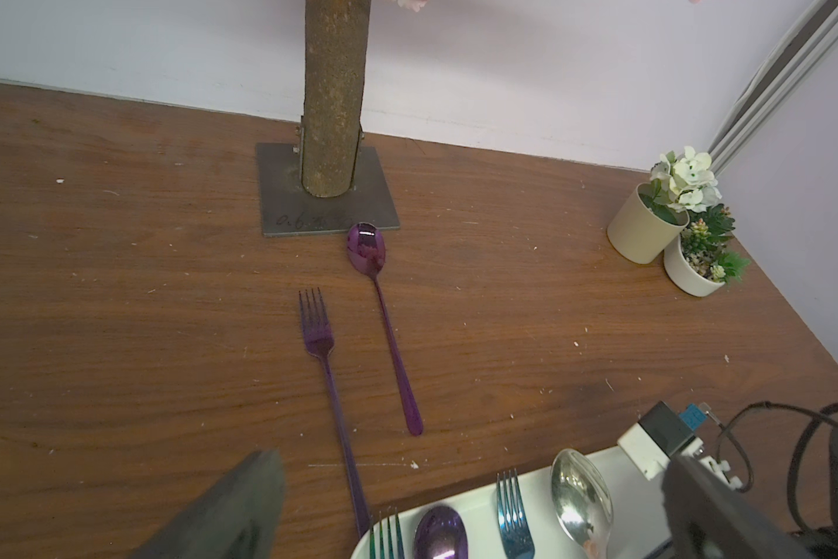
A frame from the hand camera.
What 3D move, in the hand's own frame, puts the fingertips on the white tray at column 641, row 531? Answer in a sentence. The hand-frame displacement from the fingertips to the white tray at column 641, row 531 is 15.5 cm to the right, 29.0 cm down and 14.3 cm forward.
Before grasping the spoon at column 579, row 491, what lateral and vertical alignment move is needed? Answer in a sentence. Centering the claw on the spoon at column 579, row 491 means moving it 9.0 cm to the right and 23.0 cm down.
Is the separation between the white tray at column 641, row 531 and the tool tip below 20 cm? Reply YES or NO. NO
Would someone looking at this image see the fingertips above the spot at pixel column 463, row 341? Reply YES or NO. NO.
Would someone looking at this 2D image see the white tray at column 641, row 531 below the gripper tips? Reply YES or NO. YES.
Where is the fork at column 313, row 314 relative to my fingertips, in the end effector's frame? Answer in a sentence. The fingertips will meet the fork at column 313, row 314 after a gripper-frame move of 15.0 cm to the left, 14.6 cm down and 24.8 cm forward.
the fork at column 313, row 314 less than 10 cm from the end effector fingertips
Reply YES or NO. NO
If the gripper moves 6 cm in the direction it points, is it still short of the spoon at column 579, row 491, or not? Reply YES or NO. YES
